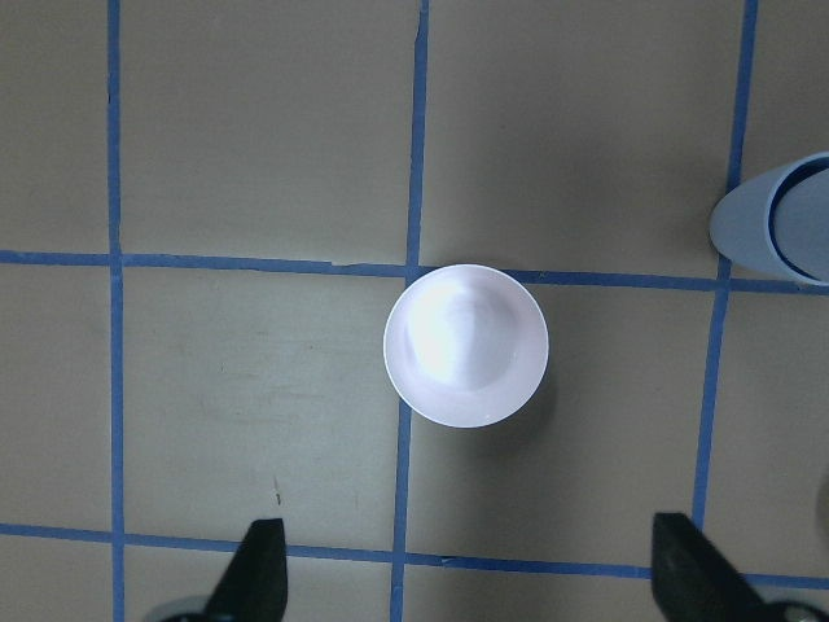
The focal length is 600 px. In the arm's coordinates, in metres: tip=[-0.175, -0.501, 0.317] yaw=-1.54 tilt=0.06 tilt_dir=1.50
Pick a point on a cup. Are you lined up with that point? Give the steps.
Cup: at (464, 340)
Where the gripper would land: (456, 346)
Error right in the picture ≈ 0.006 m
Error up in the picture ≈ 0.005 m
Picture right, in the arm's axes = (cos(yaw), sin(yaw)) = (cos(-1.54), sin(-1.54)) = (0.031, -1.000)
Picture up, in the arm's axes = (-sin(yaw), cos(yaw)) = (1.000, 0.031)
Move = error right × picture right + error up × picture up = 0.006 × (0.031, -1.000) + 0.005 × (1.000, 0.031) = (0.005, -0.006) m
Goal = tip + move = (-0.175, -0.501) + (0.005, -0.006) = (-0.170, -0.507) m
Distance to move = √(0.005² + (-0.006)²) = 0.008 m
Lined up (within 0.02 m)? 0.008 < 0.02, so yes
